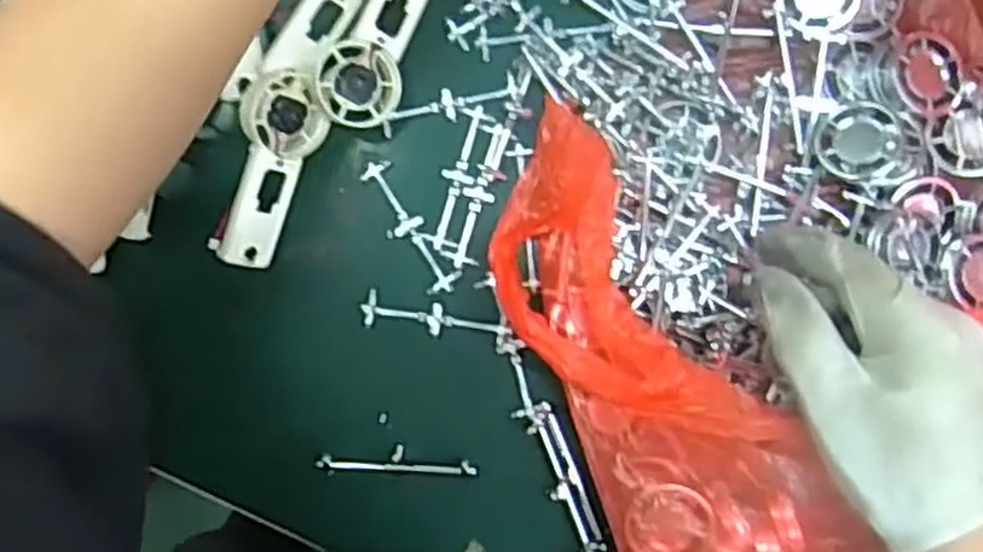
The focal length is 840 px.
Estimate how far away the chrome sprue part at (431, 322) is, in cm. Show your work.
Endpoints: (359, 307), (516, 342)
Real size ≈ 7.8 cm
Apparent size = √((516 − 359)² + (342 − 307)²) = 161 px
Depth = focal length × real size ÷ apparent size = 840 × 7.8 ÷ 161 = 40.7 cm
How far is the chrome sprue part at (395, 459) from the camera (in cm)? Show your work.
Endpoints: (314, 461), (478, 468)
Real size ≈ 7.8 cm
Apparent size = √((478 − 314)² + (468 − 461)²) = 164 px
Depth = focal length × real size ÷ apparent size = 840 × 7.8 ÷ 164 = 40.0 cm
